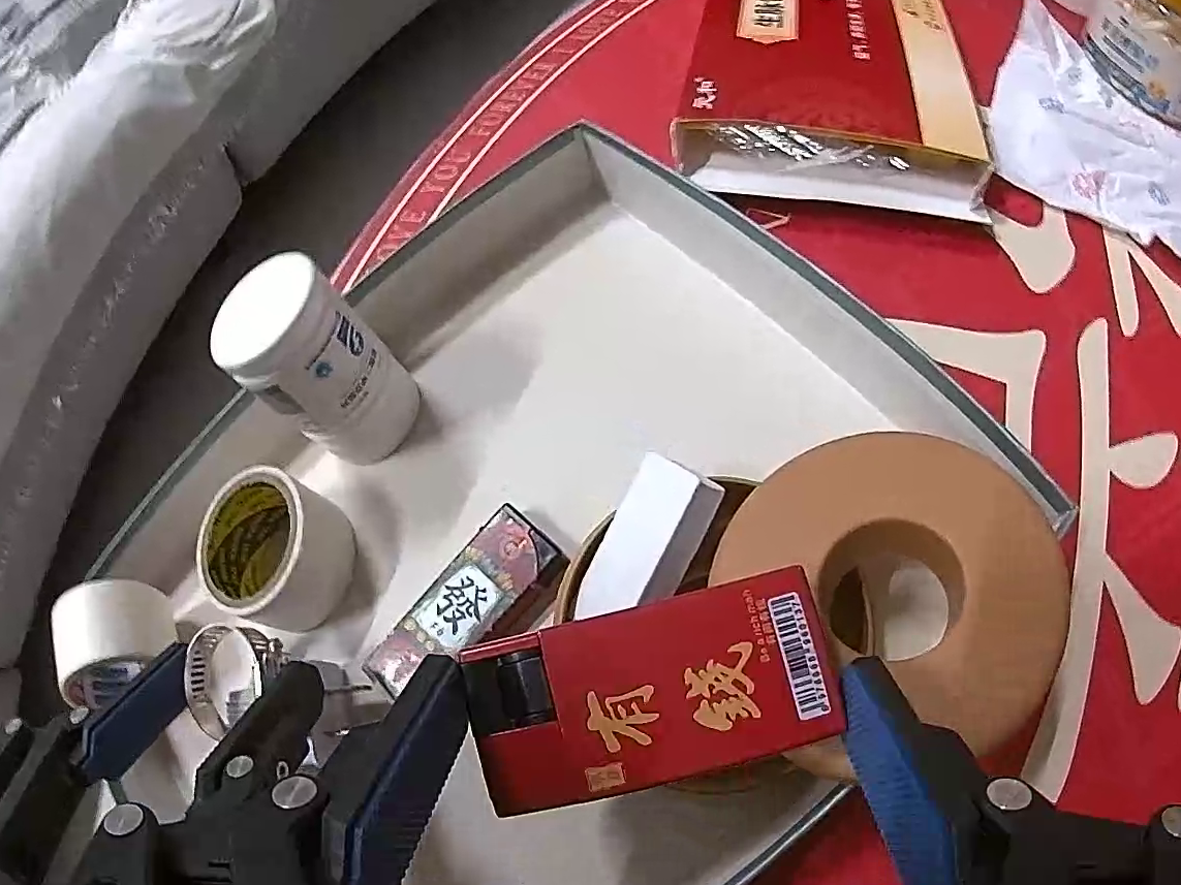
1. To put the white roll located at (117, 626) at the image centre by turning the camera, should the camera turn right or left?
Left
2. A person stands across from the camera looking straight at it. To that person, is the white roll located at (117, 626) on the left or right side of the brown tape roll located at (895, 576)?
Right
